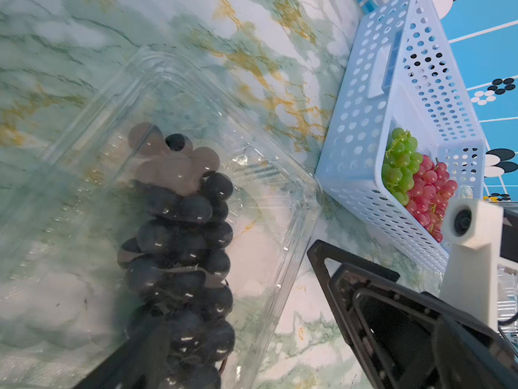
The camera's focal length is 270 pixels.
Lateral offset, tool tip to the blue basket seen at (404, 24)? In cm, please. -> Right 11.2 centimeters
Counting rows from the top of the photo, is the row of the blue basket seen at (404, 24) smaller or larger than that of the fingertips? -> Smaller
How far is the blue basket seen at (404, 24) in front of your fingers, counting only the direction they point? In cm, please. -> 25.0 centimeters
